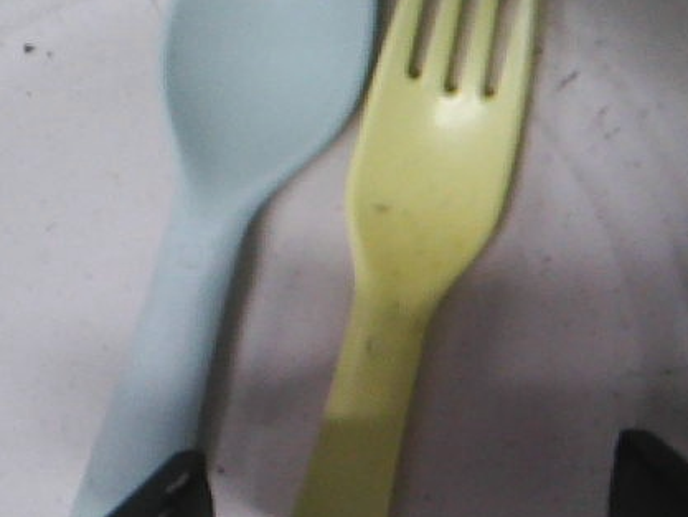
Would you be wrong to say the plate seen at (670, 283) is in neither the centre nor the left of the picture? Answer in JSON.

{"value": "no"}

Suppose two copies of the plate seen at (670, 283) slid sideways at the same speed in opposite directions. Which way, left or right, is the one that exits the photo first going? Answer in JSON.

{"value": "right"}

